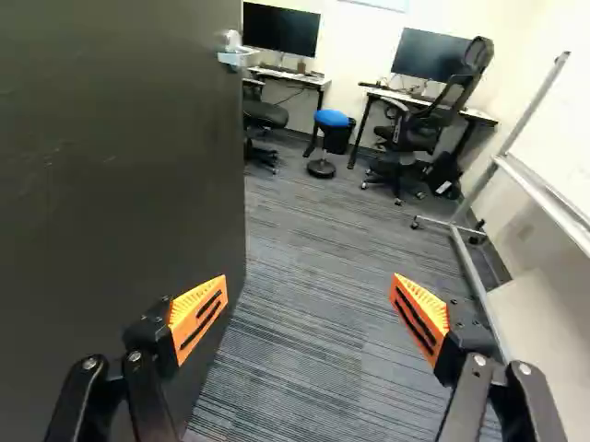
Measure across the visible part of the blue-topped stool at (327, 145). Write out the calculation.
Physical span ~ 58.9 cm
Opposite edges: (323, 176), (333, 110)
Span in the image = sqrt((333 - 323)**2 + (176 - 110)**2) = 67 px
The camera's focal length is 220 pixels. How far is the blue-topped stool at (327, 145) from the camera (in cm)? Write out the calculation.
Depth = focal length * physical span / span in the image = 220 * 58.9 / 67 = 193.4 cm
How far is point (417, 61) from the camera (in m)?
2.029
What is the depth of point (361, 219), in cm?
179.5
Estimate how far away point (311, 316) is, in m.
1.085
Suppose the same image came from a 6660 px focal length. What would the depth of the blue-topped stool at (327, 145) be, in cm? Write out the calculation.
Depth = focal length * physical span / span in the image = 6660 * 58.9 / 67 = 5854.8 cm
